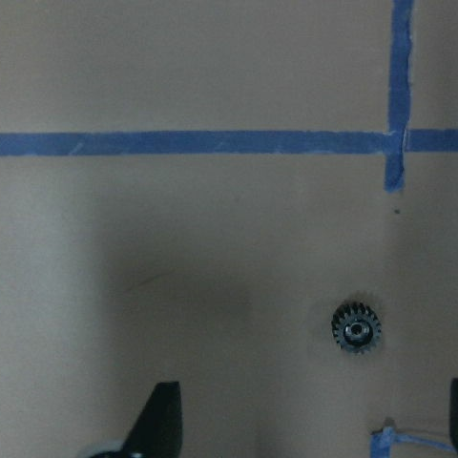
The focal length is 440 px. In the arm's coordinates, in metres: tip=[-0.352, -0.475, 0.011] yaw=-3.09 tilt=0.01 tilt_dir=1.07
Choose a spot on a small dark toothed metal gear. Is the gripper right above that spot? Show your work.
Small dark toothed metal gear: pixel (355, 323)
Where the gripper would land: (305, 338)
Offset right in the picture ≈ 0.022 m
Offset up in the picture ≈ 0.009 m
Picture right, in the arm's axes = (cos(yaw), sin(yaw)) = (cos(-3.09), sin(-3.09)) = (-0.999, -0.052)
Picture up, in the arm's axes = (-sin(yaw), cos(yaw)) = (0.052, -0.999)
Move = offset right × picture right + offset up × picture up = 0.022 × (-0.999, -0.052) + 0.009 × (0.052, -0.999) = (-0.022, -0.010) m
Goal = tip + move = (-0.352, -0.475) + (-0.022, -0.010) = (-0.374, -0.485) m
Distance to move = √((-0.022)² + (-0.010)²) = 0.024 m
Lined up (within 0.02 m)? 0.024 ≥ 0.02, so no
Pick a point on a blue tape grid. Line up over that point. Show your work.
Blue tape grid: pixel (400, 140)
Where the gripper would land: (305, 338)
Offset right in the picture ≈ 0.042 m
Offset up in the picture ≈ 0.091 m
Picture right, in the arm's axes = (cos(yaw), sin(yaw)) = (cos(-3.09), sin(-3.09)) = (-0.999, -0.052)
Picture up, in the arm's axes = (-sin(yaw), cos(yaw)) = (0.052, -0.999)
Move = offset right × picture right + offset up × picture up = 0.042 × (-0.999, -0.052) + 0.091 × (0.052, -0.999) = (-0.037, -0.093) m
Goal = tip + move = (-0.352, -0.475) + (-0.037, -0.093) = (-0.389, -0.568) m
Distance to move = √((-0.037)² + (-0.093)²) = 0.100 m
Lined up already (within 0.02 m)? 0.100 ≥ 0.02, so no
